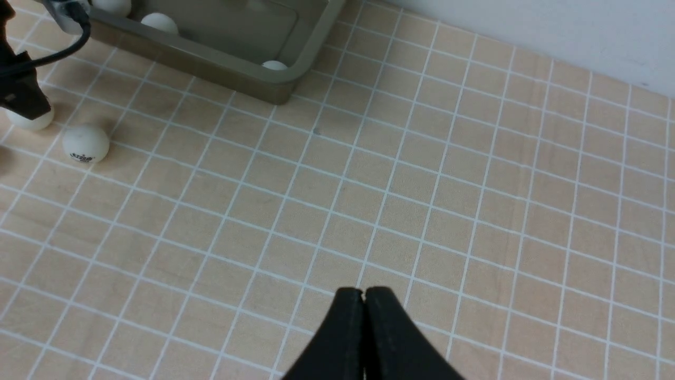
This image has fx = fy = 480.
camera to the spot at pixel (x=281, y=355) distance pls Around 42.4 centimeters.
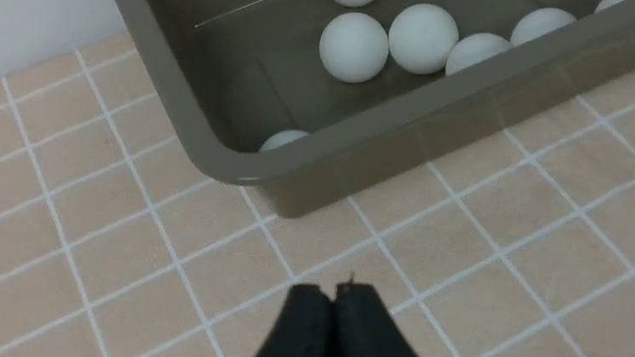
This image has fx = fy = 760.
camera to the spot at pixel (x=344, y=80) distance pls Around 44.2 centimeters.
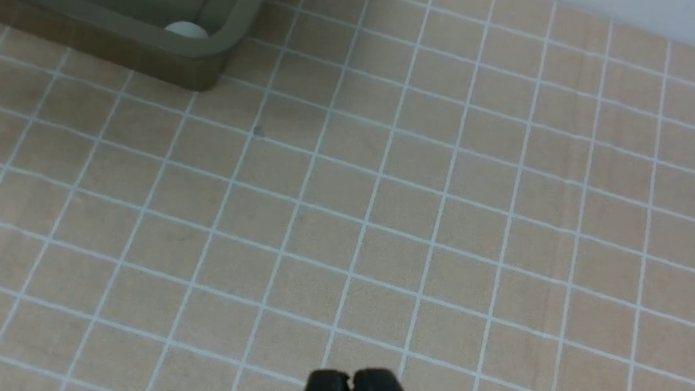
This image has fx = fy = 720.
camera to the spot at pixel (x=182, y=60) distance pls Around 43.4 centimeters.
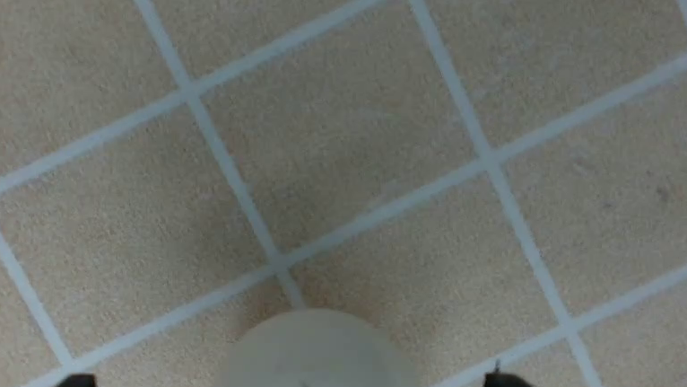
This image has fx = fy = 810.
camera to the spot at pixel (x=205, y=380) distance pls Around 16.4 centimeters.
